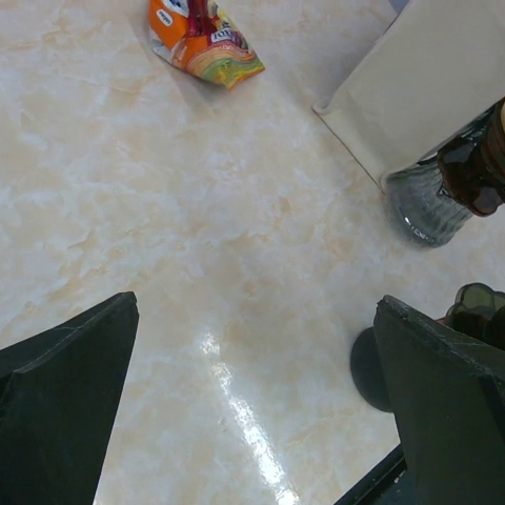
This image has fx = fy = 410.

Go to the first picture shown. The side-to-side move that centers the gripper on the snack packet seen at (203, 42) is 5.4 cm to the left.
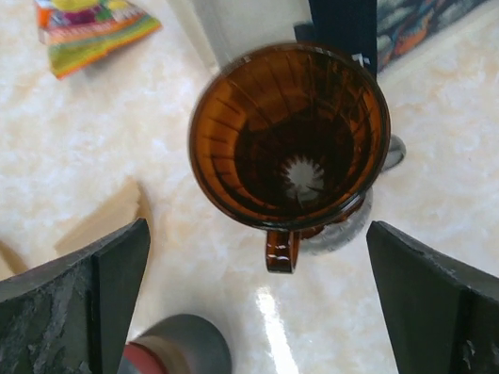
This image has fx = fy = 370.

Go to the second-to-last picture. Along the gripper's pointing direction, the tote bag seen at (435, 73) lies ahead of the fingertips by 33.9 cm.
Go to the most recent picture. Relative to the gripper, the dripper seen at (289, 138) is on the right.
